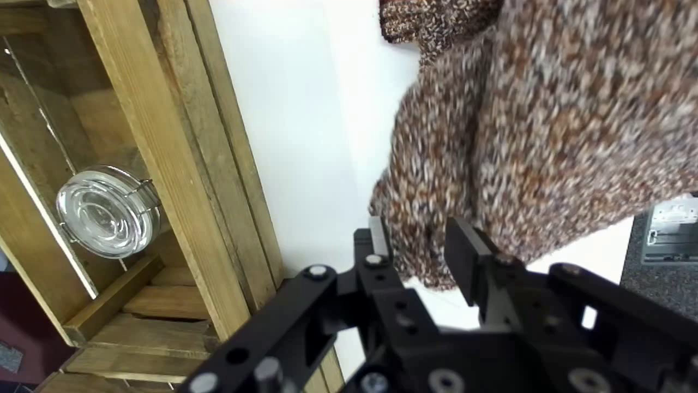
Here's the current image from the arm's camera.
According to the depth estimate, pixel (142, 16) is 26.9cm from the camera.
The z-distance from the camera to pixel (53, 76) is 42.3cm.
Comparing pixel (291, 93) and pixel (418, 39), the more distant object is pixel (291, 93).
